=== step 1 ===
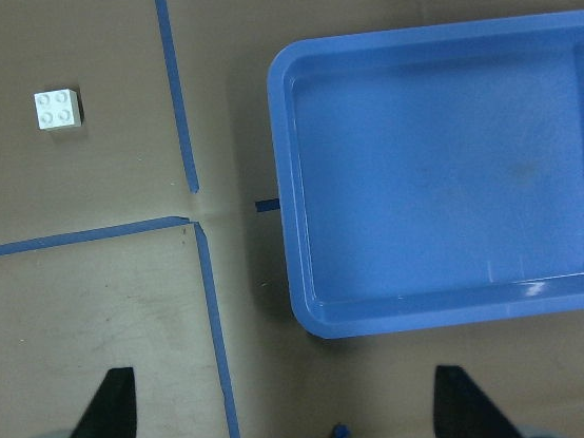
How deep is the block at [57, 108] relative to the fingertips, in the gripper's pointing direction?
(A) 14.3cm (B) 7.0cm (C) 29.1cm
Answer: (C)
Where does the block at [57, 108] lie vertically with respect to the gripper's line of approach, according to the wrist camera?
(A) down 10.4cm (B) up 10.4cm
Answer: (B)
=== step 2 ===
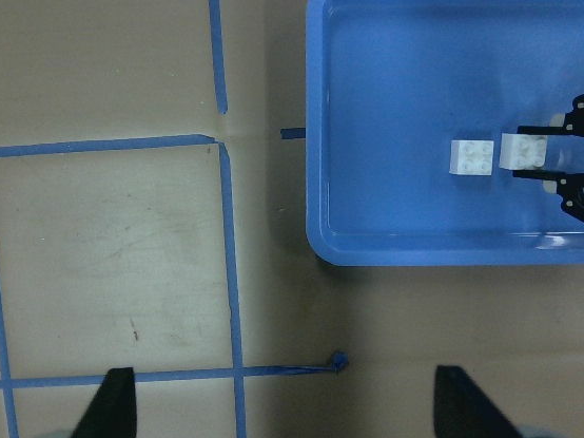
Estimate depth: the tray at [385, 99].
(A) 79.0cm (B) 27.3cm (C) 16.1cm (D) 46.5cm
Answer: (D)
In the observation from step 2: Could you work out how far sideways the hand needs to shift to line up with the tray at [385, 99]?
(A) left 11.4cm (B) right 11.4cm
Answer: (B)
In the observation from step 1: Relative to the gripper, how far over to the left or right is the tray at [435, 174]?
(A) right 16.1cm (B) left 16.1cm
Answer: (A)
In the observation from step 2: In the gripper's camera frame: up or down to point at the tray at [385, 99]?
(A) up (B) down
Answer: (A)
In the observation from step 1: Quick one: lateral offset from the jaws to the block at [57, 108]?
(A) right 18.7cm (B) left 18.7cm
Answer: (B)
